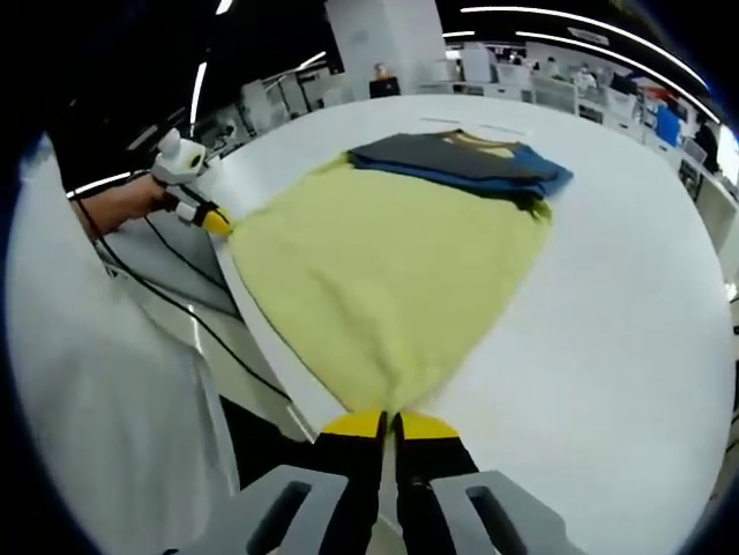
### What's the camera depth reading for the point at x=275, y=227 in millimeters?
The depth is 284 millimetres.

### Could you estimate how far the point at x=327, y=298 is from the camera in millimeters?
The camera is 183 millimetres from the point at x=327, y=298.

### Which object, the point at x=240, y=249 or the point at x=553, y=257, has more distance to the camera?
The point at x=240, y=249 is the farther one.

### What's the camera depth reading for the point at x=251, y=137 in millimeters?
Roughly 4154 millimetres from the viewpoint.

### Quick sanity check: the point at x=579, y=260 more than 260 millimetres out from the camera?
nope

